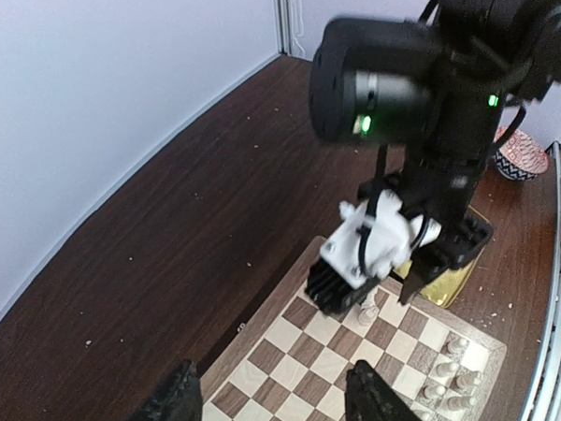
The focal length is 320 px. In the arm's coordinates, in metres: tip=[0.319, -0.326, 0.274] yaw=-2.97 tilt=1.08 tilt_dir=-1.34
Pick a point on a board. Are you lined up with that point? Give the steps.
Board: at (277, 377)
Spot straight below the gripper: (297, 406)
Gap right in the picture: about -0.020 m
Gap up in the picture: about 0.032 m
Picture right, in the arm's axes = (cos(yaw), sin(yaw)) = (cos(-2.97), sin(-2.97)) = (-0.985, -0.171)
Picture up, in the arm's axes = (-sin(yaw), cos(yaw)) = (0.171, -0.985)
Move = gap right * picture right + gap up * picture up = -0.020 * (-0.985, -0.171) + 0.032 * (0.171, -0.985) = (0.025, -0.028) m
Target = tip + move = (0.319, -0.326) + (0.025, -0.028) = (0.344, -0.354) m
Distance to move = sqrt(0.025^2 + (-0.028)^2) = 0.038 m
Lined up (within 0.02 m)? 0.038 >= 0.02, so no
